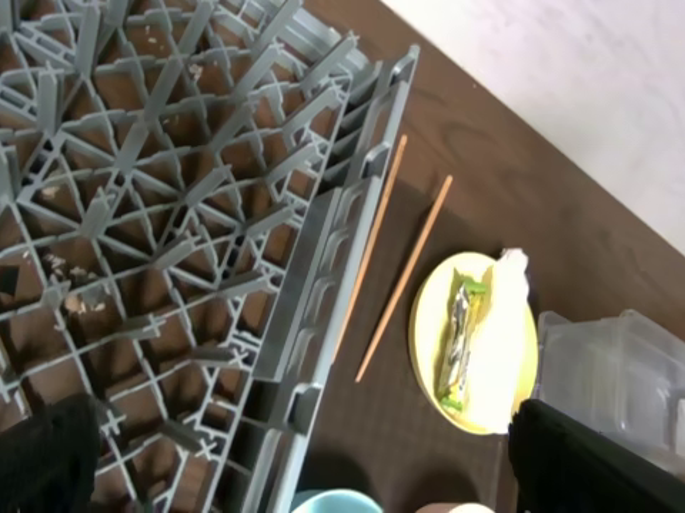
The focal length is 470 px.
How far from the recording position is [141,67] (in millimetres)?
348

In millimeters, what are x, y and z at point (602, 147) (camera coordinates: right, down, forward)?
(358, -151, 667)

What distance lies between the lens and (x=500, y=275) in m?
0.518

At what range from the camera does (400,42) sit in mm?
540

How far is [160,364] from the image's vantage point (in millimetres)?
326

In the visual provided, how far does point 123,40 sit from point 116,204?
13.2 centimetres

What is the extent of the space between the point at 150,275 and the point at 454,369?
31.4cm

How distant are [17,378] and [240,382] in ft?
0.489

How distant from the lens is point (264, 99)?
41.0cm

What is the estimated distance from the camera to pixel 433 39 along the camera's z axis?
1.863ft

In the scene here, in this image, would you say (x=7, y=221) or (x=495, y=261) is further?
(x=495, y=261)

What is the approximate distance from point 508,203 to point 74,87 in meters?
0.493

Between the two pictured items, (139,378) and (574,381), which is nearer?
(139,378)

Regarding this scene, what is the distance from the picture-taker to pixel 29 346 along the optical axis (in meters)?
0.282

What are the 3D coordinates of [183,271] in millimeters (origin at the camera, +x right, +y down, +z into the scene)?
(-119, 11, 339)

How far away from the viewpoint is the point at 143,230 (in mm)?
330

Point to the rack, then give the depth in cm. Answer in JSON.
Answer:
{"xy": [132, 214], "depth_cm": 31.7}

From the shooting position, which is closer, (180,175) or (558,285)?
(180,175)
